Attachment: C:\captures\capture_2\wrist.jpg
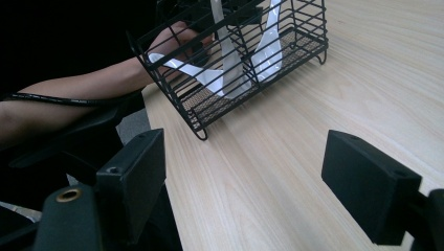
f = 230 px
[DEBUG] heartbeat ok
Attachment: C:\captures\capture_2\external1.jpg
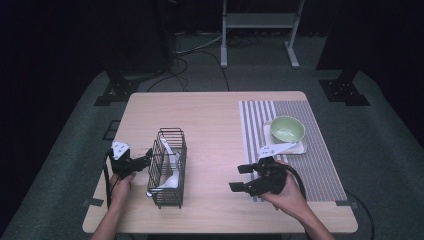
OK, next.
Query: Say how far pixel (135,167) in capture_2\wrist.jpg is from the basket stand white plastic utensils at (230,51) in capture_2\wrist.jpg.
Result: 7.5 inches
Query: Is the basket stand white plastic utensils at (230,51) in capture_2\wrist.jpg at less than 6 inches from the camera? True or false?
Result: false
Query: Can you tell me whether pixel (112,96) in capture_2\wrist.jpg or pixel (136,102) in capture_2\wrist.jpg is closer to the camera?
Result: pixel (112,96) in capture_2\wrist.jpg
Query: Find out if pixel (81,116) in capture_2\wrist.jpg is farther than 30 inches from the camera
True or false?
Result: false
